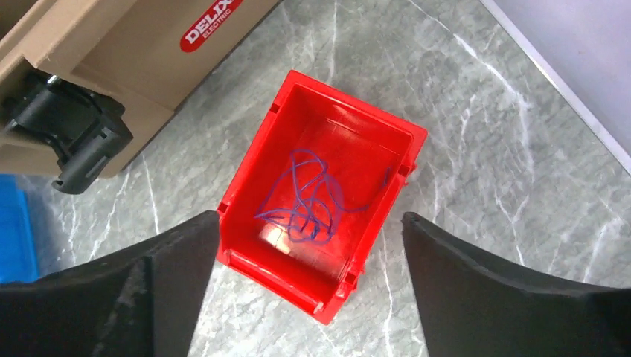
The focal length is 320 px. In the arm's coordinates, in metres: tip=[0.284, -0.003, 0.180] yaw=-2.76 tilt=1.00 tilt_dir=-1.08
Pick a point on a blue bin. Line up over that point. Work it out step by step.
Blue bin: pixel (18, 260)
Going straight down, the gripper lands at: (346, 216)
Offset right in the picture ≈ -0.335 m
Offset up in the picture ≈ -0.045 m
Picture right, in the arm's axes = (cos(yaw), sin(yaw)) = (cos(-2.76), sin(-2.76)) = (-0.928, -0.372)
Picture up, in the arm's axes = (-sin(yaw), cos(yaw)) = (0.372, -0.928)
Move = offset right × picture right + offset up × picture up = -0.335 × (-0.928, -0.372) + (-0.045) × (0.372, -0.928) = (0.294, 0.166) m
Target = tip + move = (0.284, -0.003) + (0.294, 0.166) = (0.578, 0.163) m
Length of the move = √(0.294² + 0.166²) = 0.338 m
Already lined up (within 0.02 m)? 0.338 ≥ 0.02, so no
